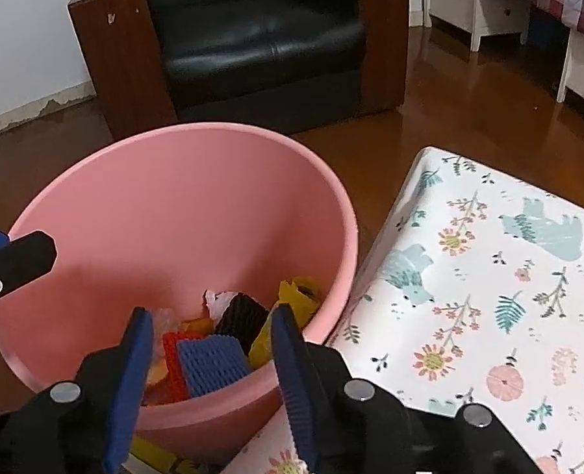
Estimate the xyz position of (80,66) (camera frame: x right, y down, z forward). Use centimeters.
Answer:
(-86.9, -72.7, 140.5)

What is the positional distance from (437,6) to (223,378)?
2.084 meters

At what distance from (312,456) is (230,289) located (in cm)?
33.5

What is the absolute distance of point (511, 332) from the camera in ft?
0.661

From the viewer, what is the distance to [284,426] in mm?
170

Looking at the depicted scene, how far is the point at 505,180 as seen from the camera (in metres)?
0.265

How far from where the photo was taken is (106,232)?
0.974ft

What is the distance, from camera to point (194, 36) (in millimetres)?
936

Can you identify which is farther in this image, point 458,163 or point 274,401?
point 458,163

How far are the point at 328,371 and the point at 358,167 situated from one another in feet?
3.376

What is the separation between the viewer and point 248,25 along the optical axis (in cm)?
97.3

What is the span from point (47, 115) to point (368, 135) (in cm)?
132.8

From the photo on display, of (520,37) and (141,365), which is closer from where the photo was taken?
(141,365)

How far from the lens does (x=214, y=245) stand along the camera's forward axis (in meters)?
0.359

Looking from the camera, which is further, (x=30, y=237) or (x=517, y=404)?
(x=517, y=404)

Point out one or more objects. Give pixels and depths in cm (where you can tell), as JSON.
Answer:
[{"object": "blue foam net", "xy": [214, 361]}, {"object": "red foam net", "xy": [171, 356]}, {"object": "black net", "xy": [243, 319]}, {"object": "black armchair", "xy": [250, 15], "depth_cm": 102.6}, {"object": "pink bin", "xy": [185, 197], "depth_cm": 31.8}, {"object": "floral cloth", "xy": [542, 328], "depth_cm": 20.0}]

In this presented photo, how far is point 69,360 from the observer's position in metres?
0.233

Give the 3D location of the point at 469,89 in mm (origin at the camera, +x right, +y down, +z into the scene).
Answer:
(713, -550, 1374)
